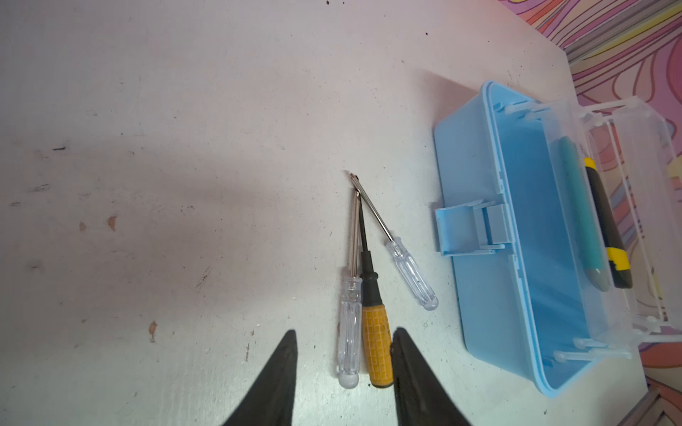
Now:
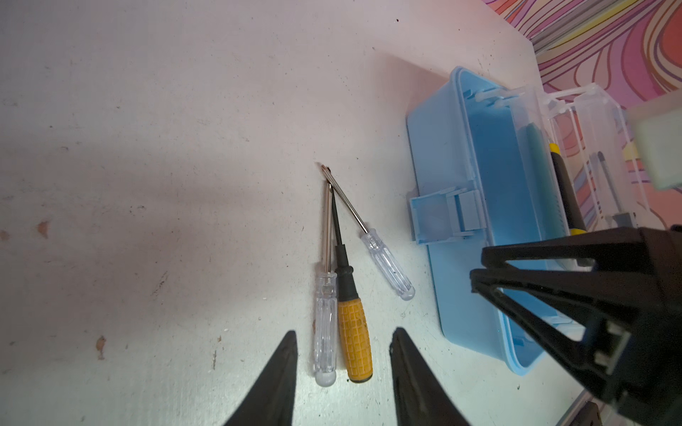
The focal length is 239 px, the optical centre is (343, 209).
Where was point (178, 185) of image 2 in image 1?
[222, 188]
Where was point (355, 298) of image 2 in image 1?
[379, 304]
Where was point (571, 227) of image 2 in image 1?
[607, 246]
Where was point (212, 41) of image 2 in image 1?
[256, 58]
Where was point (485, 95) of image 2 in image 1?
[515, 108]
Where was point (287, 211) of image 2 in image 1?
[317, 216]
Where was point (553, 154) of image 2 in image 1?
[588, 169]
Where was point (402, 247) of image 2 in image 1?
[427, 257]
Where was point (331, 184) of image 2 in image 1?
[359, 192]
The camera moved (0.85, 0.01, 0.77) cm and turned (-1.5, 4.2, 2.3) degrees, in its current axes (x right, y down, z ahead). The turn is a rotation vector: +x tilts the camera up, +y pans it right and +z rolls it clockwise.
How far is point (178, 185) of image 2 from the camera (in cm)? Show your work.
Same point in image 1: (222, 188)
Lens distortion: small
Corrected for the turn = (222, 188) rotated by (1.5, -4.2, -2.3) degrees = (198, 186)
Disparity in x = 198 − 178 = 20 px
Pixels from centre = 198 − 343 = -145 px
Depth = (focal length × move right − pixels from centre × move ahead) ÷ disparity = (239 × 0.85 − (-145) × 0.77) ÷ 20 = (203.15 − (-111.65)) ÷ 20 = 314.8 ÷ 20 = 15.7 cm
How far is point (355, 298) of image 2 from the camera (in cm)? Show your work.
Same point in image 1: (379, 304)
Lens distortion: small
Corrected for the turn = (379, 304) rotated by (1.5, -4.2, -2.3) degrees = (365, 295)
Disparity in x = 365 − 355 = 10 px
Pixels from centre = 365 − 343 = 22 px
Depth = (focal length × move right − pixels from centre × move ahead) ÷ disparity = (239 × 0.85 − 22 × 0.77) ÷ 10 = (203.15 − 16.94) ÷ 10 = 186.21 ÷ 10 = 18.6 cm
